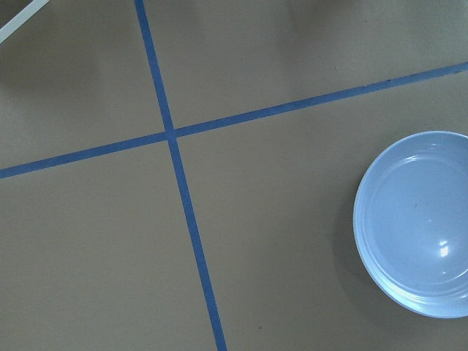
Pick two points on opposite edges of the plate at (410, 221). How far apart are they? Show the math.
True size ≈ 18.7 cm
Opposite edges: (410, 135), (410, 309)
Size in pixels = 309 - 135 = 174 px
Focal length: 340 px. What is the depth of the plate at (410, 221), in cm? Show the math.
Depth = focal length · true size / size in pixels = 340 · 18.7 / 174 = 36.5 cm
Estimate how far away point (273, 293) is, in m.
0.370
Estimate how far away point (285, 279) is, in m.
0.372
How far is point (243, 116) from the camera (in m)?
0.385
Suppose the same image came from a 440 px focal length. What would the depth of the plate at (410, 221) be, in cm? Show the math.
Depth = focal length · true size / size in pixels = 440 · 18.7 / 174 = 47.3 cm
